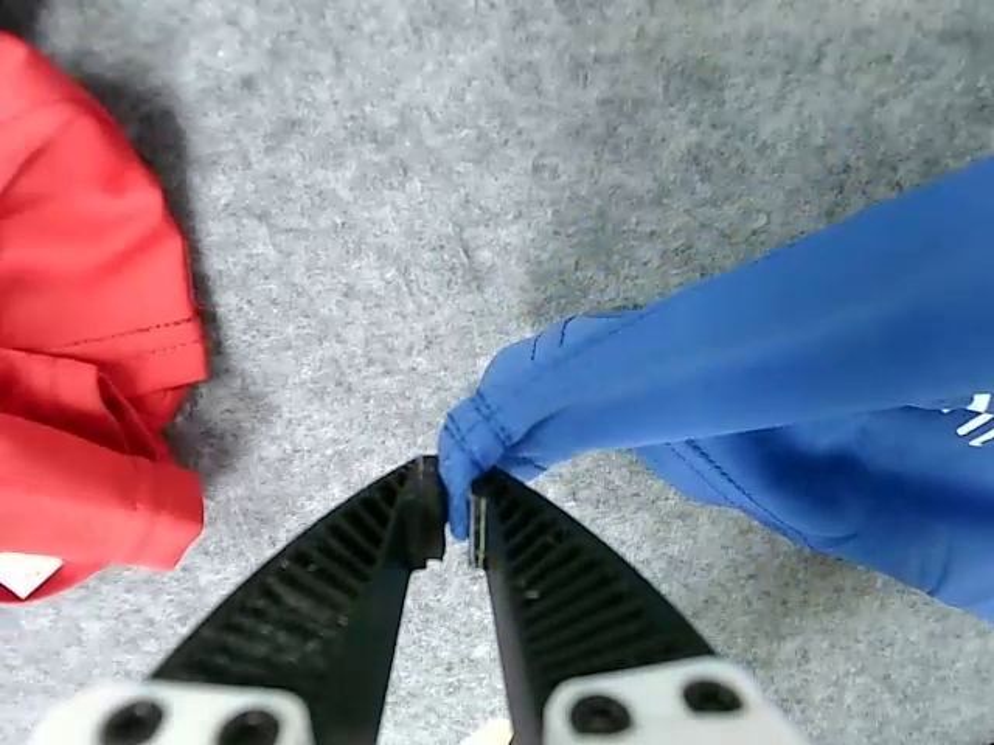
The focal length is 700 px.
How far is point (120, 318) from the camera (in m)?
0.184
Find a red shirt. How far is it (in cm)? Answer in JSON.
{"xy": [86, 357], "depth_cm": 18.4}
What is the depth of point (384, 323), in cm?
20.0
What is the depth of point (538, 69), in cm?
17.1
